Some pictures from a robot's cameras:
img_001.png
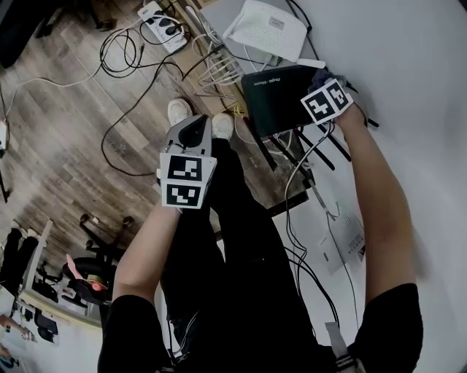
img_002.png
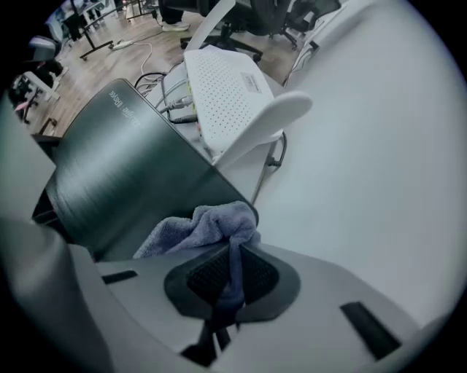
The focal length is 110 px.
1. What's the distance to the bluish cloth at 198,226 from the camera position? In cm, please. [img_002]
8.5 centimeters
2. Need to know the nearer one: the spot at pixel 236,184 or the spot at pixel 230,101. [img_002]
the spot at pixel 230,101
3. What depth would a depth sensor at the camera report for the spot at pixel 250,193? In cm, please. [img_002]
17.3 centimeters
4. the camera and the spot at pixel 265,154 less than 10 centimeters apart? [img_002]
no
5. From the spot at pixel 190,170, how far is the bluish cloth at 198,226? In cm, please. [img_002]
4.9 centimeters
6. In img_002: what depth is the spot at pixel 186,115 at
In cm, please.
11.0 centimeters
